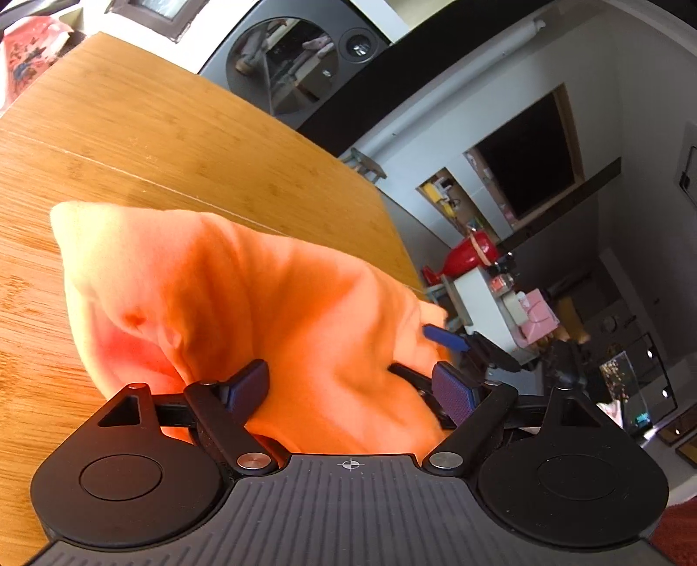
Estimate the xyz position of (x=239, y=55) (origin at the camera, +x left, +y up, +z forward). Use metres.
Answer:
(0.474, 1.001, 1.106)

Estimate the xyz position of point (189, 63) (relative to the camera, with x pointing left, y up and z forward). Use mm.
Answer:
(724, 1011, 1101)

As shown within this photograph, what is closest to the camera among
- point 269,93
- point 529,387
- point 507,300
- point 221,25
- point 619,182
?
point 529,387

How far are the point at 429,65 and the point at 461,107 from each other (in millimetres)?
718

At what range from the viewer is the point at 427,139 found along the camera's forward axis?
6.968 ft

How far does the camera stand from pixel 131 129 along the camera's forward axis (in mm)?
215

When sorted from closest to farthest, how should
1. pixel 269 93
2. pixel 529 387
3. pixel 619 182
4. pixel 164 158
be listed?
pixel 164 158
pixel 529 387
pixel 269 93
pixel 619 182

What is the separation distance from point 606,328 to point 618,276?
897 mm

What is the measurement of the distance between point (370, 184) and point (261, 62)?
1.044m

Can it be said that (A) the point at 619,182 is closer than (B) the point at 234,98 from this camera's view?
No

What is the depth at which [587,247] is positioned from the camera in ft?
13.144

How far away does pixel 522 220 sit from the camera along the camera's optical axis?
3.148 m

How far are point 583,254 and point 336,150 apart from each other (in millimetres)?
4546

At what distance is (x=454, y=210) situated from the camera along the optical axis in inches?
113.89

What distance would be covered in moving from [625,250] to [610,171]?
5.894ft

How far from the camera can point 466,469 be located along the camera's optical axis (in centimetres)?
5.7

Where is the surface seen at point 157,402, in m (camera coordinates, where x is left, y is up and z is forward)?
(0.056, -0.035, 0.080)

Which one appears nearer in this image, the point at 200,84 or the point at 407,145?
the point at 200,84

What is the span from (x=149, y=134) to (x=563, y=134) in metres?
3.143

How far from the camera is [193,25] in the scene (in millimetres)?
958

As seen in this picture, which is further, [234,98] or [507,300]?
[507,300]

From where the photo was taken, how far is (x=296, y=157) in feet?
1.423

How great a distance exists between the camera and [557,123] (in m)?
2.117
